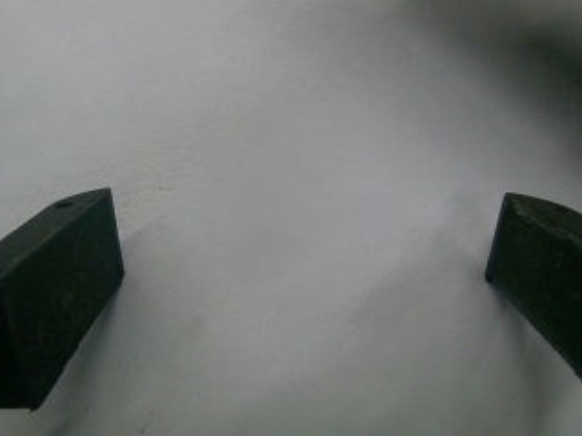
> Estimate the camera's range to the spot at pixel (553,284).
7.2 cm
> Is distance camera to the spot at pixel (39,355) smaller than 4 cm? (yes/no)
no
> From the spot at pixel (270,28), how far is the spot at pixel (162,320)?
10.5 cm
> Let me know the depth of the spot at pixel (270,28).
13.8 cm
> Please estimate how far the spot at pixel (553,284) lies from the spot at pixel (191,40).
12.5 cm
> Distance of the spot at pixel (250,180) from the lens?
11.0 cm
> Depth reading at the spot at pixel (162,320)?
9.2 cm
